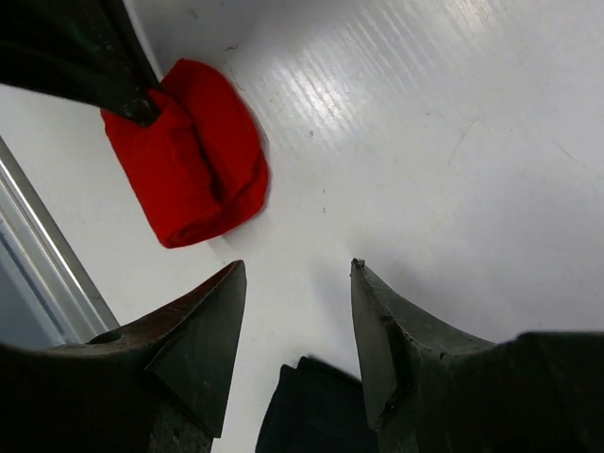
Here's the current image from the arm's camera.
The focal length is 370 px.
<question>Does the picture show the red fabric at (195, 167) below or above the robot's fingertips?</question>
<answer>above</answer>
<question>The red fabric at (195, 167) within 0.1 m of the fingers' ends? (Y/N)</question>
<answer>Y</answer>
